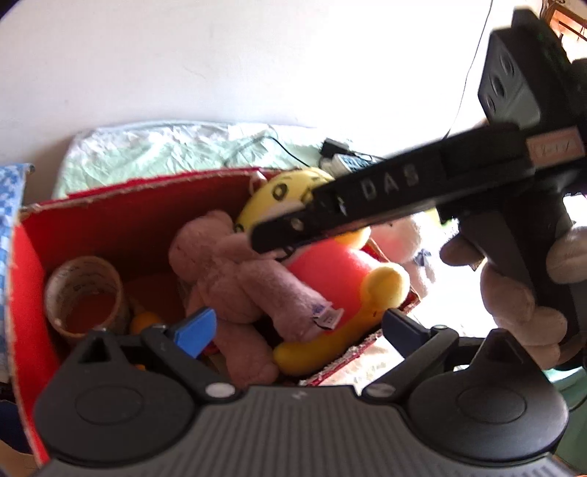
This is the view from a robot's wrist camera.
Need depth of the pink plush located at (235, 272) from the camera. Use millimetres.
Approx. 198 mm.
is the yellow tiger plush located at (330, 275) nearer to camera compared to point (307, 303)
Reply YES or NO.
NO.
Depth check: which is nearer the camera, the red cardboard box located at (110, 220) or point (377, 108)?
The red cardboard box located at (110, 220).
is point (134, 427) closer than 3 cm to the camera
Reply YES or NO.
NO.
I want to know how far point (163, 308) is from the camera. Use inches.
Approx. 9.7 in.
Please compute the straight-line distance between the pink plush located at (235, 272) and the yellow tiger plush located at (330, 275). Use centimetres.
Approx. 7.2 cm.
